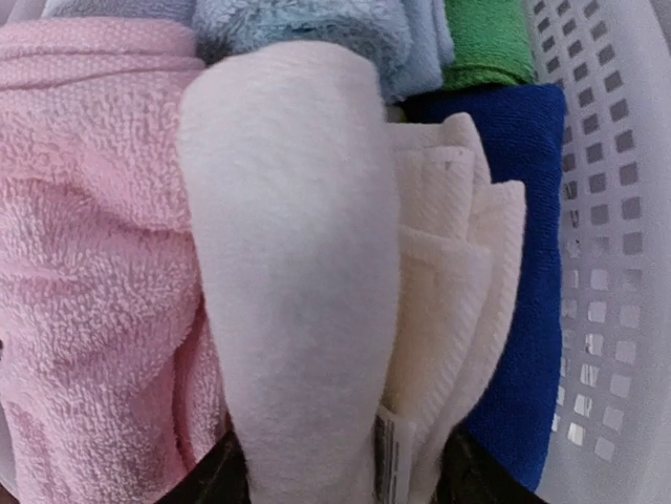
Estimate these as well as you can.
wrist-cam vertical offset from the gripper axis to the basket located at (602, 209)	Up by 0.062 metres
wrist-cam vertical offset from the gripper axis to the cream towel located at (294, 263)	Up by 0.062 metres
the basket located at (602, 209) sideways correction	Right by 0.080 metres
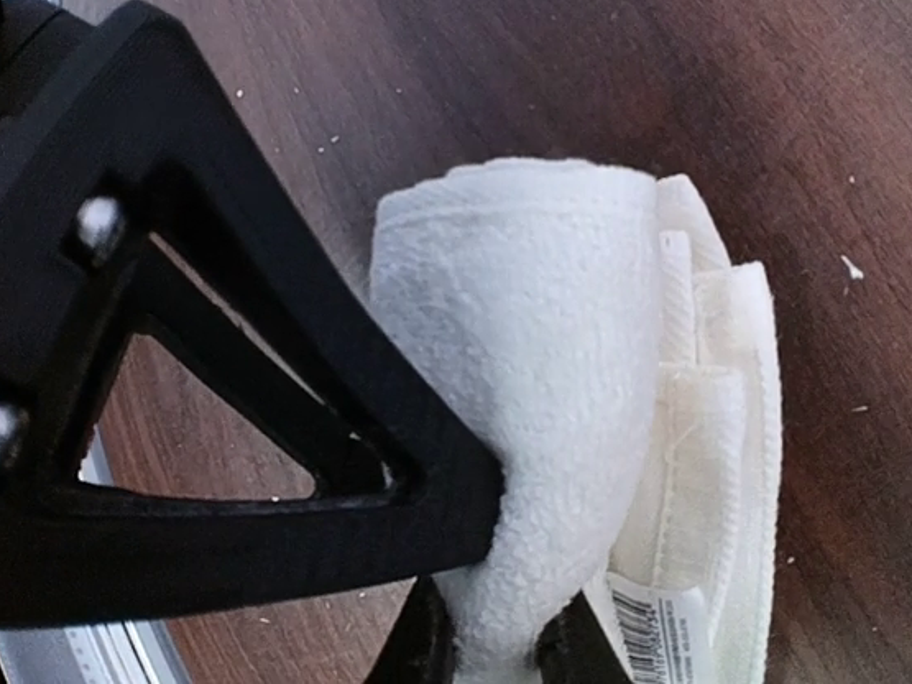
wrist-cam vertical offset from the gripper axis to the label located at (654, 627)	Down by 0.015 metres
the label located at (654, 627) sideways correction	Right by 0.032 metres
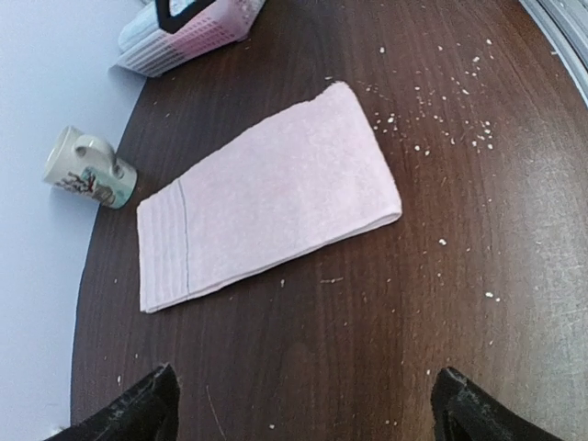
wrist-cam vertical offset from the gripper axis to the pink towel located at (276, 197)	Up by 0.002 metres
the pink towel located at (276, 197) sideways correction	Left by 0.026 metres
